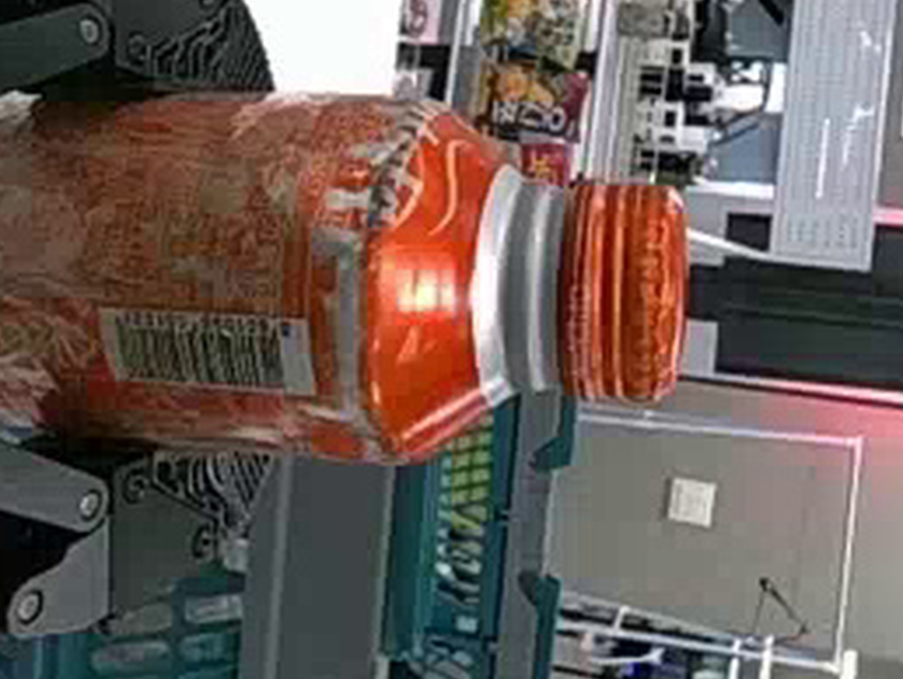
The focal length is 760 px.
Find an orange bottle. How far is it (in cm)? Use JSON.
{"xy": [232, 271], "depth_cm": 12.2}
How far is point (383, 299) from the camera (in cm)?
11.8
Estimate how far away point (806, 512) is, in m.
2.17
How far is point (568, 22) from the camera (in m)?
1.59
